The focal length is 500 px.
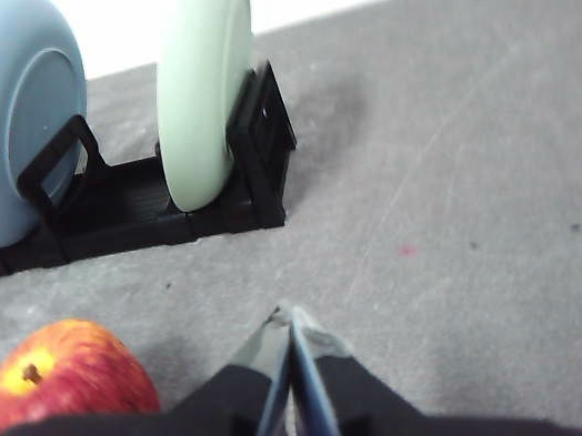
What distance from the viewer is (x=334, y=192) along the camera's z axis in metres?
0.368

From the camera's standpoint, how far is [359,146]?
407 mm

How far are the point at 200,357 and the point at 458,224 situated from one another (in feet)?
0.560

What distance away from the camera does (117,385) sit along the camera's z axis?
218mm

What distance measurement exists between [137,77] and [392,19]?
0.381 meters

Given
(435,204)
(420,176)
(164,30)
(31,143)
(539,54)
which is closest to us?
(164,30)

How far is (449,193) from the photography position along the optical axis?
32.7 cm

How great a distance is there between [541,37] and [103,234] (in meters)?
0.417

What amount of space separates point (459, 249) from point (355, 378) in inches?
8.41

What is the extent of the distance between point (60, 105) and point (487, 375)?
1.211ft

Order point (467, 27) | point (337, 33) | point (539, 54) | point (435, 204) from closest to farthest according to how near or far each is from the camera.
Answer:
point (435, 204)
point (539, 54)
point (467, 27)
point (337, 33)

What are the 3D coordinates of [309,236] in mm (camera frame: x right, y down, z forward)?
(12, 13, 336)

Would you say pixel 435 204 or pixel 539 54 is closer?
pixel 435 204

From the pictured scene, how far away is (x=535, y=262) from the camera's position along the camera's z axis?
26.3cm

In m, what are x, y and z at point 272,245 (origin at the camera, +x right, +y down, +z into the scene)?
(-0.013, 0.019, 0.342)

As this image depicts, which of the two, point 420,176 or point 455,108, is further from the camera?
point 455,108

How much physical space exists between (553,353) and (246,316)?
16.1cm

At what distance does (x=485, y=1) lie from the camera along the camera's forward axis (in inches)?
22.40

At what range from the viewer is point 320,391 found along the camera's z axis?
86 mm

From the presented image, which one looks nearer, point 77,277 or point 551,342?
point 551,342

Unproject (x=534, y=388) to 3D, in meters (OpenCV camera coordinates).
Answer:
(0.103, 0.073, 0.212)

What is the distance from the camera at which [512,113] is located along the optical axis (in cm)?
37.6

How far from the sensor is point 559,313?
0.236 meters
